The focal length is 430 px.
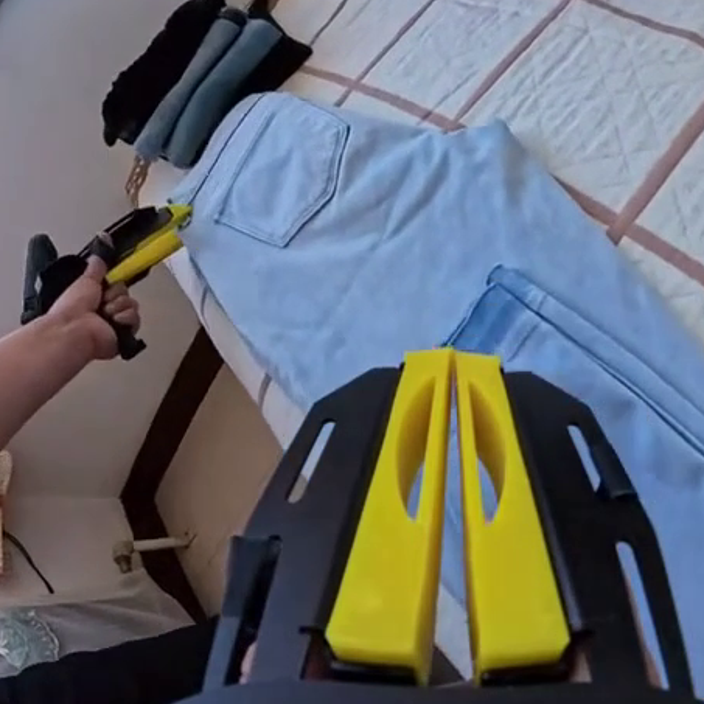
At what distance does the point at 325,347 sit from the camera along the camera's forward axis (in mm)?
362

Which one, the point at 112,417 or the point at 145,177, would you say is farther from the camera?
the point at 112,417

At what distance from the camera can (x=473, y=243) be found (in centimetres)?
29.2

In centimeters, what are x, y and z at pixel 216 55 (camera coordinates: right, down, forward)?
(-20.6, -40.9, 53.6)

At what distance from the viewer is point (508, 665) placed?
50 millimetres

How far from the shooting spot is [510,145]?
0.29 meters

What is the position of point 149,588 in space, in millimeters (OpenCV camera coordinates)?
(-731, 756, 1296)

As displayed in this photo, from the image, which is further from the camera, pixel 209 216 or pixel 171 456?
pixel 171 456

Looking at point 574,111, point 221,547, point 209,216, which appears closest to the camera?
point 574,111

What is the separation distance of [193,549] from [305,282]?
150.4cm

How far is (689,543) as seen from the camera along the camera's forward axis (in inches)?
6.22

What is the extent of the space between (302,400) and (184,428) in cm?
147.3

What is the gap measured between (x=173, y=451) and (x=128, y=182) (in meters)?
1.09

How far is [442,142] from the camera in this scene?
0.32 meters

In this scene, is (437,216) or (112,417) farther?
(112,417)

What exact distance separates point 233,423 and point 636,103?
56.91 inches

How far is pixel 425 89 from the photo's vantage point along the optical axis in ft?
1.32

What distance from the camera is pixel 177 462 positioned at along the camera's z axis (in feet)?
5.56

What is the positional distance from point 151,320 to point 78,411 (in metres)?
0.41

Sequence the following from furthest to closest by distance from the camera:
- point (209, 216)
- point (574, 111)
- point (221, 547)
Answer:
point (221, 547)
point (209, 216)
point (574, 111)

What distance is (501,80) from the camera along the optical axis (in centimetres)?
34.5

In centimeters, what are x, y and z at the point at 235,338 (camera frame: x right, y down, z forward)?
(-13.3, -1.8, 49.8)

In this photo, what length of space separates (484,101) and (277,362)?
0.29 m
